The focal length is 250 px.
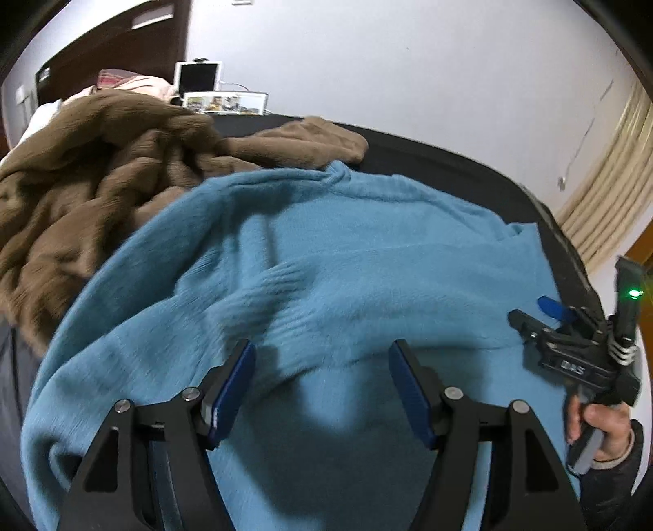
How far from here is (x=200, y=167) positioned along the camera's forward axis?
0.191m

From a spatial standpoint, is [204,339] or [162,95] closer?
[204,339]

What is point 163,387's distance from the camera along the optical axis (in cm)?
10.6

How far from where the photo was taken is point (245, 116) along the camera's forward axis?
1.150 feet

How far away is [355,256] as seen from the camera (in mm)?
197

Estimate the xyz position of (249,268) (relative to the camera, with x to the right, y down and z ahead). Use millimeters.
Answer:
(-47, -6, 161)

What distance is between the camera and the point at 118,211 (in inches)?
4.70

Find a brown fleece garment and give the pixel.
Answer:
[102,163]

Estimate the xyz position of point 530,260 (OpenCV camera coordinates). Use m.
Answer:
(0.278, -0.023, 0.249)

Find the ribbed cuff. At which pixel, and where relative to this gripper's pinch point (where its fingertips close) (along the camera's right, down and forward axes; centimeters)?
(278, 286), offset (-2.8, -2.9, 2.9)

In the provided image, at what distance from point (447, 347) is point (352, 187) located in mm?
173

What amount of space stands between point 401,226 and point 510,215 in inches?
11.80

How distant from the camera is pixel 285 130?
290 mm

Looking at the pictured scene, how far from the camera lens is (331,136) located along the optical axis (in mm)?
305

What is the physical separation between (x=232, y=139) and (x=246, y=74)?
0.850 meters

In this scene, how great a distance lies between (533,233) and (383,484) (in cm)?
36.0

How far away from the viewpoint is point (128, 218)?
0.426ft

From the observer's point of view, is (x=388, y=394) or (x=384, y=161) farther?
(x=384, y=161)
